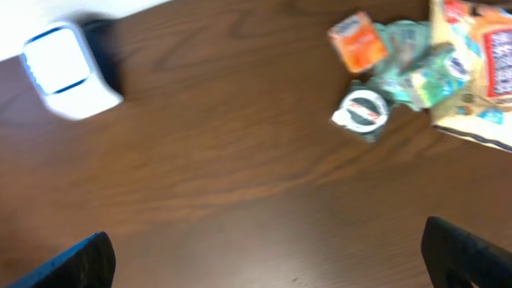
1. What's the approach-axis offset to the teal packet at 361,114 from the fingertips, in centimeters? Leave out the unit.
31.1
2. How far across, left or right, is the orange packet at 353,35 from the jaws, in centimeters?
right by 12.8
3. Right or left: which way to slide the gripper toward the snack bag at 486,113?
right
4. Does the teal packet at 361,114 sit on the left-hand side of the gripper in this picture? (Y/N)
N
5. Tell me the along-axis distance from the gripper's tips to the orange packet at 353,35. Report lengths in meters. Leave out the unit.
0.369
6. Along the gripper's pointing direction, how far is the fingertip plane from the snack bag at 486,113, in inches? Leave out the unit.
10.4
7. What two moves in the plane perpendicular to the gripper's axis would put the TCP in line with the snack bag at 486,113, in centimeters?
right by 26.7, then down by 4.6
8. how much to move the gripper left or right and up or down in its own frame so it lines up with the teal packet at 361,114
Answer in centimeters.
right by 13.5, then down by 6.4
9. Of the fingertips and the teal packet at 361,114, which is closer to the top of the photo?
the teal packet at 361,114
